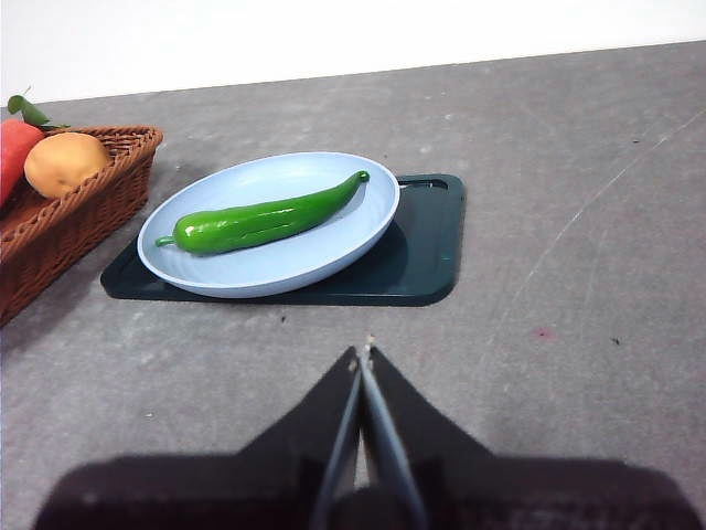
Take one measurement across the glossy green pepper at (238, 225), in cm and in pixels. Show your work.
Physical size ≈ 15.3 cm
Edge pixels: (159, 246), (352, 197)
Size in pixels = √((352 − 159)² + (246 − 197)²) = 199 px
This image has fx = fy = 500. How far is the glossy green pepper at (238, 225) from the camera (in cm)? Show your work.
Distance = focal length × physical size ÷ size in pixels = 500 × 15.3 ÷ 199 = 38.4 cm
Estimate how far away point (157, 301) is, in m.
0.36
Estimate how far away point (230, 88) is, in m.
0.77
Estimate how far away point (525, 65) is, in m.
0.64
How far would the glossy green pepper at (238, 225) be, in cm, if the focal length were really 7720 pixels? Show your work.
Distance = focal length × physical size ÷ size in pixels = 7720 × 15.3 ÷ 199 = 593.5 cm
